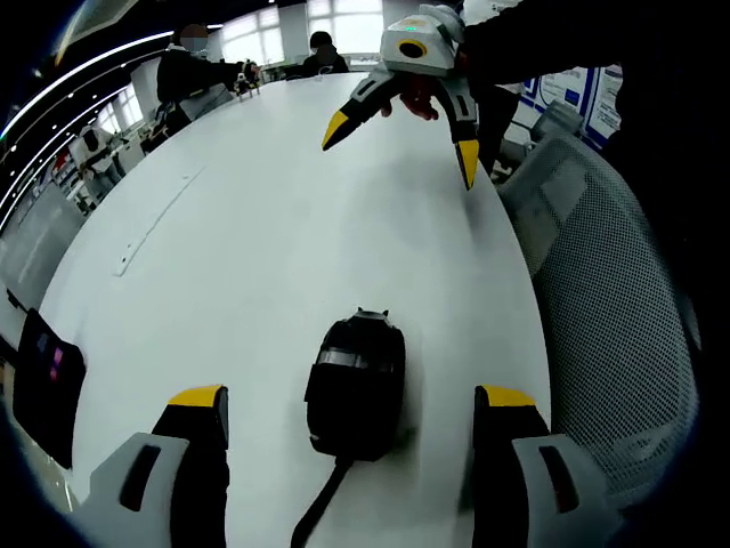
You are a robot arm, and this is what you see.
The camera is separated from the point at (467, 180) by 19.5 centimetres.
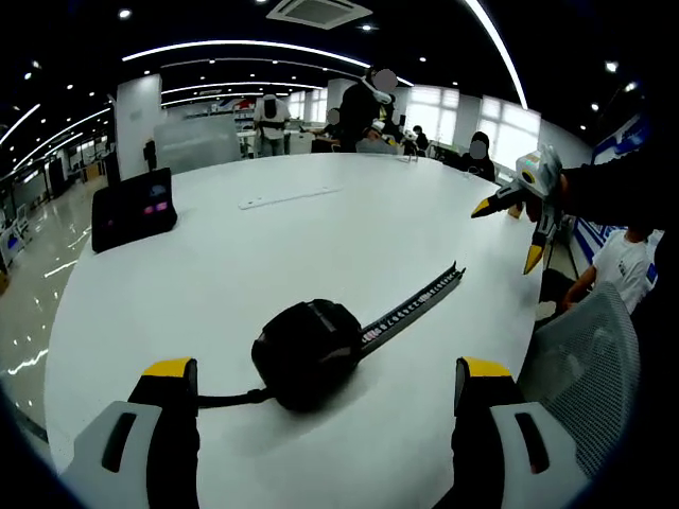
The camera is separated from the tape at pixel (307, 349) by 12.6 centimetres.
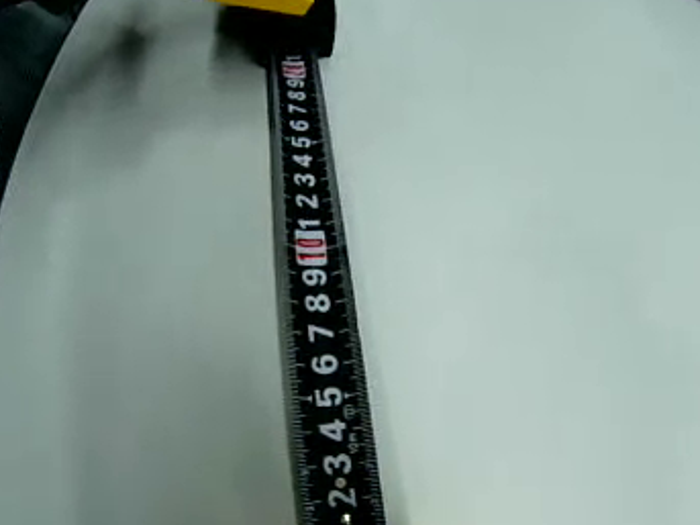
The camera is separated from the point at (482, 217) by 15.9 centimetres.
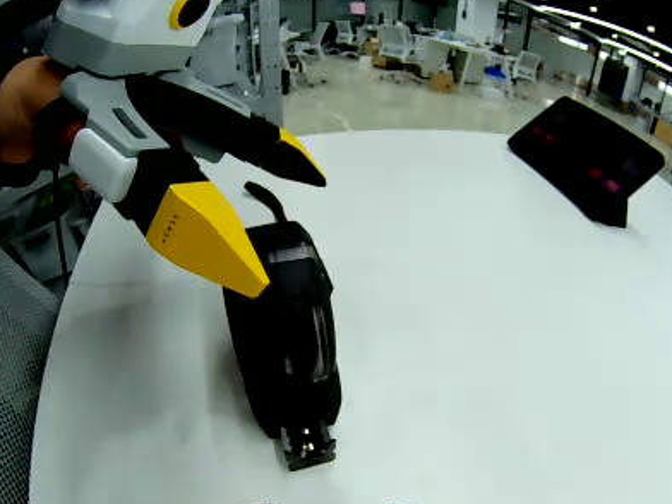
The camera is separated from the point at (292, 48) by 369.6 centimetres.
